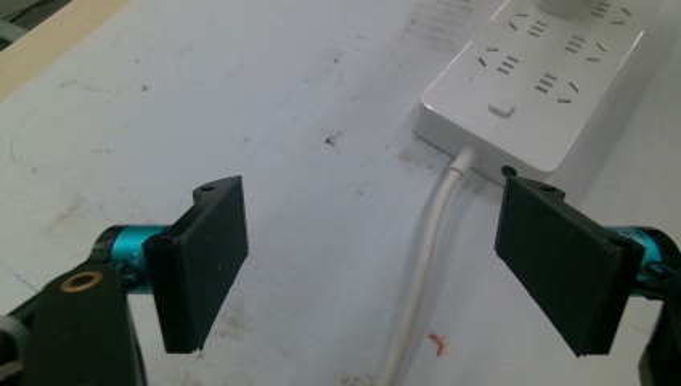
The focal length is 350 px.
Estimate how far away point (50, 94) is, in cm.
27.1
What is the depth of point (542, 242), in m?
0.088
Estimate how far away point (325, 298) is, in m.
0.189
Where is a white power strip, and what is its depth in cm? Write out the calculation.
Position in the image: (514, 97)
Edge pixels: (484, 28), (595, 108)
Size in pixels = sqrt((595 - 484)^2 + (108 - 28)^2) = 137 px
Physical size ≈ 8.7 cm
Depth = focal length * physical size / size in pixels = 350 * 8.7 / 137 = 22.2 cm
